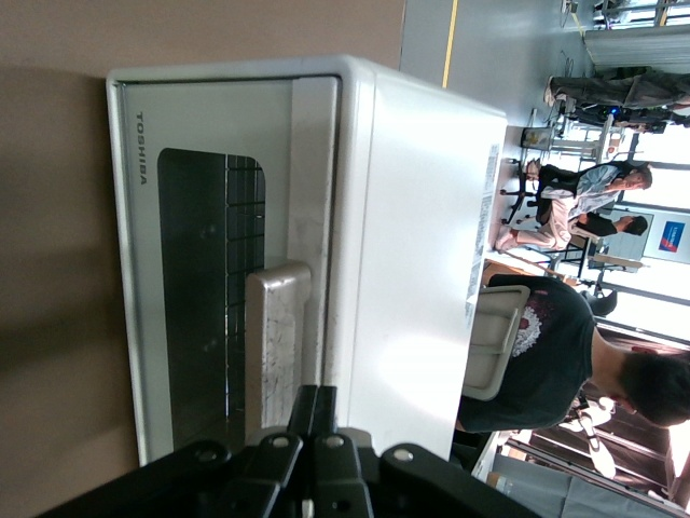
> Checking: how far is point (322, 455) from my camera right now in cm? Leave out the unit.
10.2
> I want the one farther from the camera, the silver bar handle at pixel (278, 345) or the white toaster oven at pixel (422, 216).
white toaster oven
> Which one's further back, point (562, 383) or point (225, 319)?
point (562, 383)
> the depth at point (461, 356) in cm? Leave out the unit.
34.5
> Which is the more distant of point (302, 132) and point (373, 401)?
point (373, 401)
